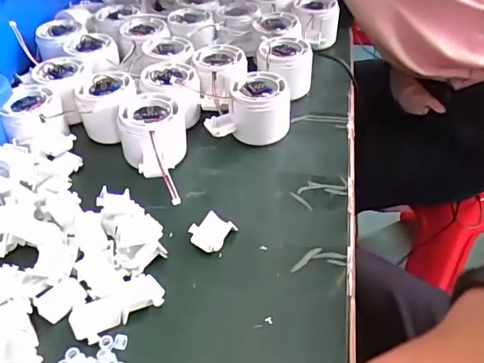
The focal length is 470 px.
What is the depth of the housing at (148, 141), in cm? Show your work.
Edge pixels: (173, 98), (173, 205)
Physical size ≈ 9.3 cm
Size in the image = 205 − 98 = 107 px
Distance = focal length × physical size ÷ size in the image = 470 × 9.3 ÷ 107 = 40.9 cm
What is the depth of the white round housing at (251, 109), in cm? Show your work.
Edge pixels: (203, 122), (290, 122)
Physical size ≈ 8.3 cm
Size in the image = 290 − 203 = 87 px
Distance = focal length × physical size ÷ size in the image = 470 × 8.3 ÷ 87 = 44.8 cm
